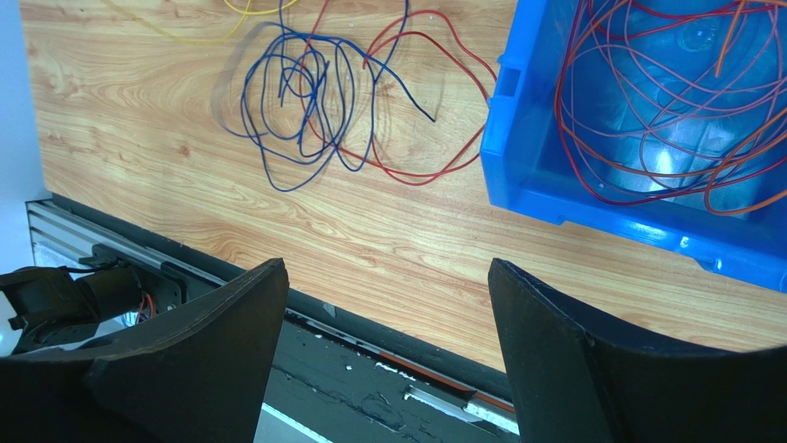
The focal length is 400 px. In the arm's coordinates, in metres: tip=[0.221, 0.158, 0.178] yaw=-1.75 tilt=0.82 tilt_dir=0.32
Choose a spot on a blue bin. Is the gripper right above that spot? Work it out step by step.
Blue bin: at (554, 198)
Spot straight below the gripper: (492, 205)
Error right in the image: about 0.047 m
Error up in the image: about 0.015 m
Image right, in the arm's axes = (cos(yaw), sin(yaw)) = (cos(-1.75), sin(-1.75)) = (-0.178, -0.984)
Image up, in the arm's axes = (-sin(yaw), cos(yaw)) = (0.984, -0.178)
Move = error right * image right + error up * image up = 0.047 * (-0.178, -0.984) + 0.015 * (0.984, -0.178) = (0.006, -0.049) m
New position = tip + move = (0.221, 0.158) + (0.006, -0.049) = (0.227, 0.109) m
Distance to move = sqrt(0.006^2 + (-0.049)^2) = 0.049 m
Lined up (within 0.02 m)? 0.049 >= 0.02, so no
